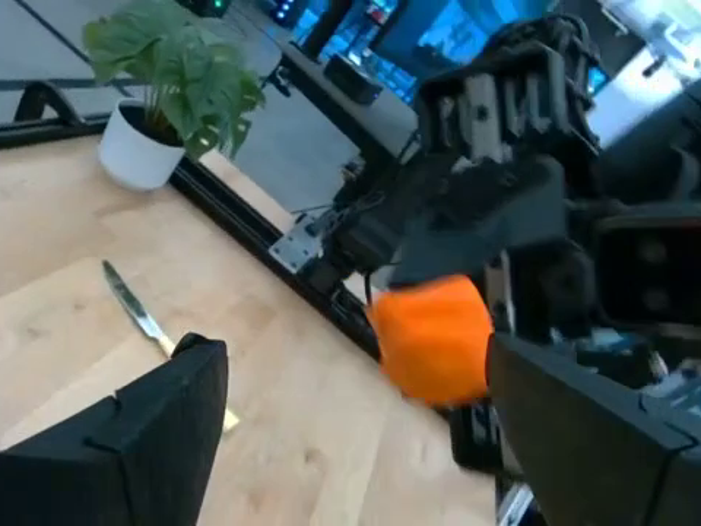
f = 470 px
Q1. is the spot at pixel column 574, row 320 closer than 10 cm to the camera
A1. no

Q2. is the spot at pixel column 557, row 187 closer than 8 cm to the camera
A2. no

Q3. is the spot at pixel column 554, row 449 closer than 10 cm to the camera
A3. yes

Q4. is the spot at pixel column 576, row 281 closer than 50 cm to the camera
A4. yes

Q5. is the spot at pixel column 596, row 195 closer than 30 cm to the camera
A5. yes

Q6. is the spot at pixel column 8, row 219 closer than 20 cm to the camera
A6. no

